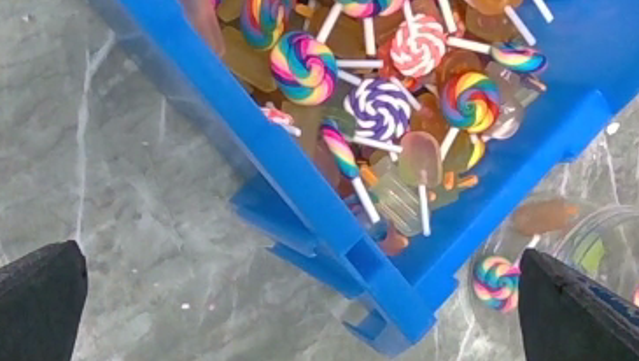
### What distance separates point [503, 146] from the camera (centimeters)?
31.7 cm

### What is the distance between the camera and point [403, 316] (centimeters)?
22.1 cm

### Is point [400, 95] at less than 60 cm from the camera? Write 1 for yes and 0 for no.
1

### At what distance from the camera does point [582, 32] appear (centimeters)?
29.1 cm

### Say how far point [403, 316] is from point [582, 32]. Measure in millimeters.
143 mm

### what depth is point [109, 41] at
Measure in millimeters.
287 mm

